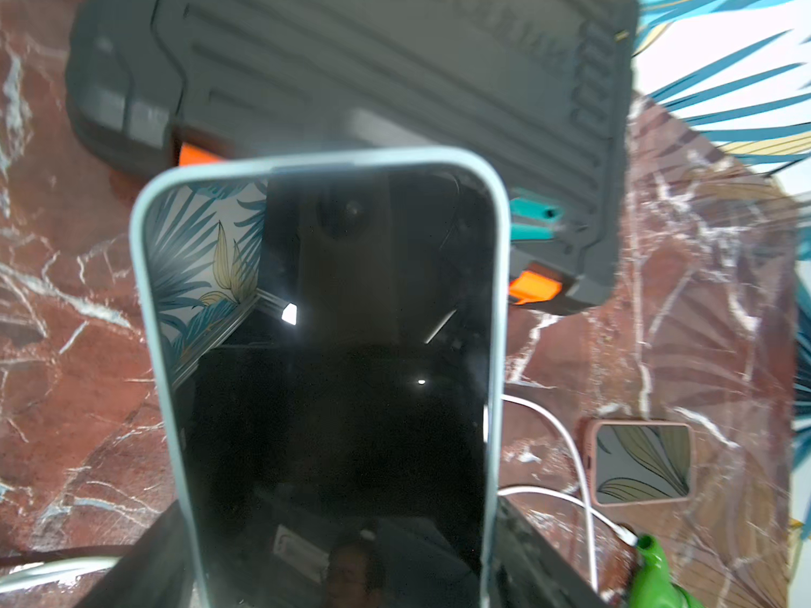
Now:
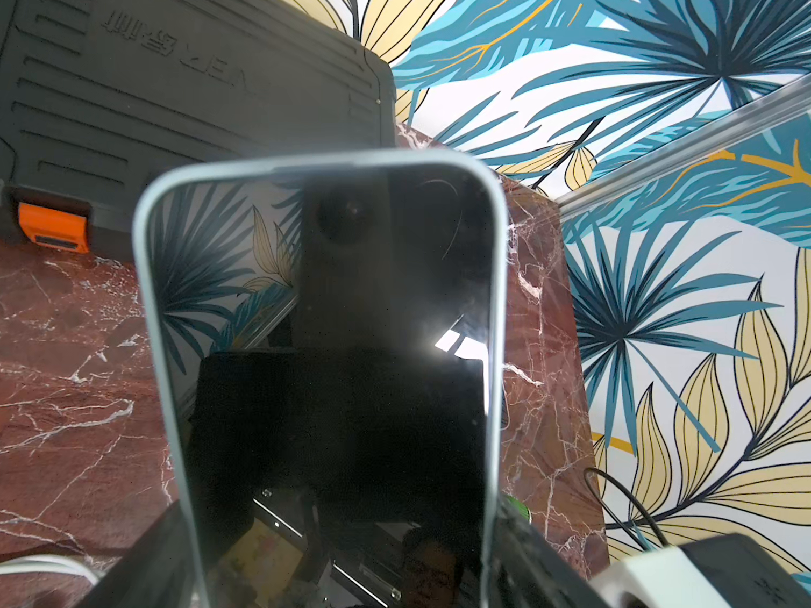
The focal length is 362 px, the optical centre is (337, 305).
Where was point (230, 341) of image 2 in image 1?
moved
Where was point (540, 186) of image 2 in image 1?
[778, 175]
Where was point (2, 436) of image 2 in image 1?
[137, 415]
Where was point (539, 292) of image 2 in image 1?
[754, 324]
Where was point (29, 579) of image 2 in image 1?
hidden
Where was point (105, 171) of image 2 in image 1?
[283, 111]
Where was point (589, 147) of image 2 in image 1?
out of view
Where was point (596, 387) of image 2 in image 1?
[804, 461]
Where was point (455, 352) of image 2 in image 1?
moved
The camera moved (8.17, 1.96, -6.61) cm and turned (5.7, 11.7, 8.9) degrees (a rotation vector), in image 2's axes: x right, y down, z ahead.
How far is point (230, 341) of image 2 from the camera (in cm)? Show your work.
Match in image 1: it moved, so can't triangulate
Depth ≈ 7.8 cm
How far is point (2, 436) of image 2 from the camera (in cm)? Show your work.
Match in image 1: (137, 415)
Lens distortion: small
Corrected for the turn = (137, 415) rotated by (-5.7, -11.7, -8.9) degrees = (42, 519)
Shift in y = 519 − 436 = 83 px
Pixels from centre = 519 − 305 = 214 px
Depth = (focal length × move down − pixels from centre × move ahead) ÷ shift = (362 × 1.96 − 214 × (-6.61)) ÷ 83 = (709.52 − (-1414.54)) ÷ 83 = 2124.06 ÷ 83 = 25.6 cm
